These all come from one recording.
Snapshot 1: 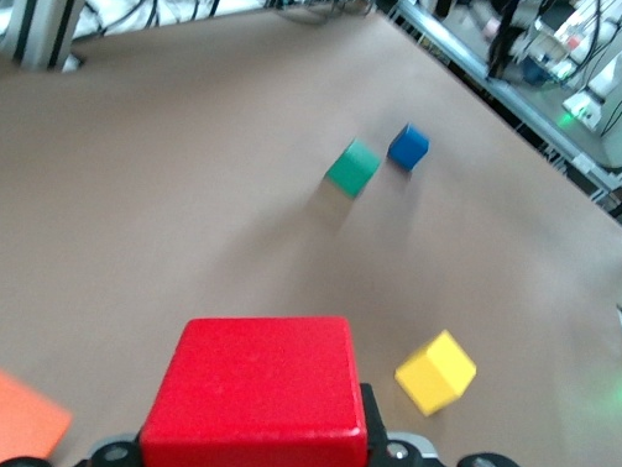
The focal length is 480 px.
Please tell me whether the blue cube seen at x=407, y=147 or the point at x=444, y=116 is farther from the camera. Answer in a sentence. I think the point at x=444, y=116.
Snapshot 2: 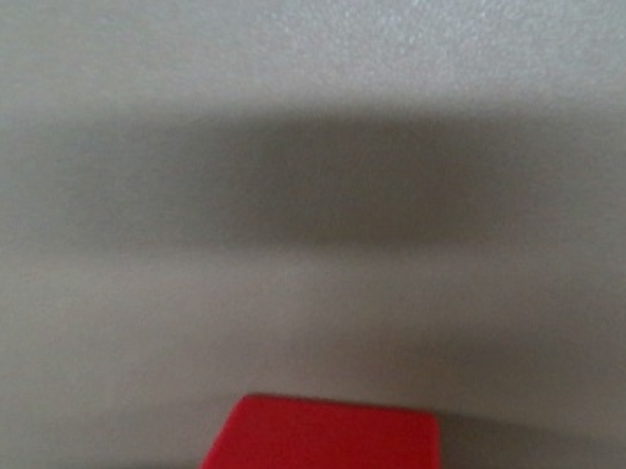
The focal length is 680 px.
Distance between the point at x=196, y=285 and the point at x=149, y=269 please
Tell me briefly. Best guess: 1.1 cm.
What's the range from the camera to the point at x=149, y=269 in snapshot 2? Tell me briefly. 15.7 cm.
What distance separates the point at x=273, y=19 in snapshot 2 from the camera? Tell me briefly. 14.2 cm, roughly.
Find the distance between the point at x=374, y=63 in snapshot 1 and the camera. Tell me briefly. 113.9 cm or so.
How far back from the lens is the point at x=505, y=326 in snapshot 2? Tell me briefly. Looks like 14.8 cm.
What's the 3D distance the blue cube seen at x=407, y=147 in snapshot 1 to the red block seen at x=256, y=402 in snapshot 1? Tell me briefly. 75.7 cm or so.
